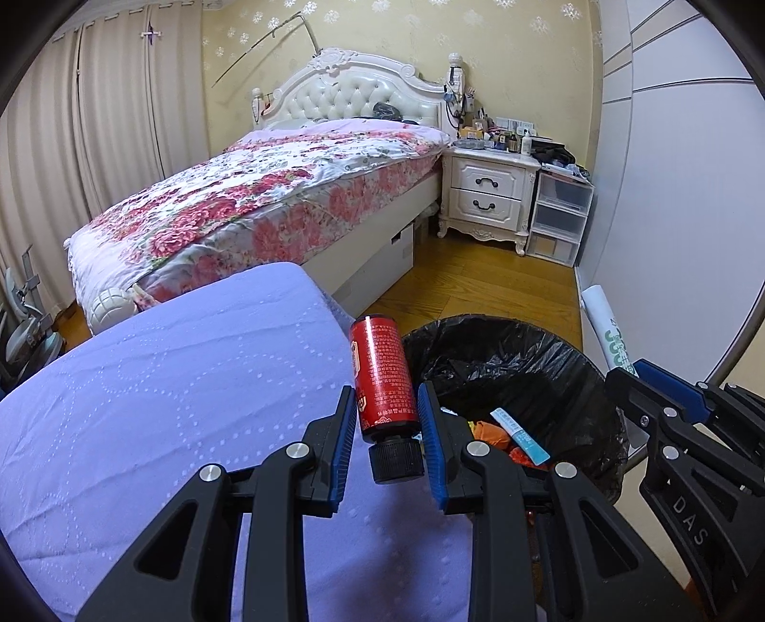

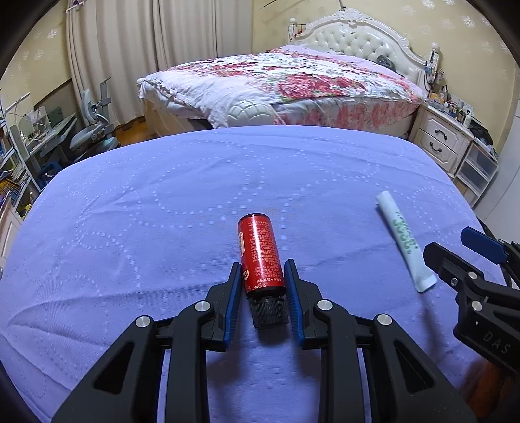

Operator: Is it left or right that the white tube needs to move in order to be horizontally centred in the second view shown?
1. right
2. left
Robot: 2. left
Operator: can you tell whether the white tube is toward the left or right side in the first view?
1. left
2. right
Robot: 2. right
